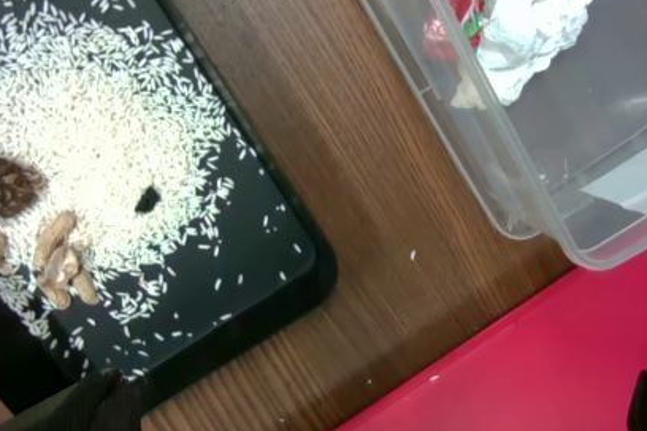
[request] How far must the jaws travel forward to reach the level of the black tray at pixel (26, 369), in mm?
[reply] Estimated 154mm.
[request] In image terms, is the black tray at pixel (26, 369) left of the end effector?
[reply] Yes
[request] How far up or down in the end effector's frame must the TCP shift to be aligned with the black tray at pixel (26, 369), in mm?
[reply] You'd move 137mm down.
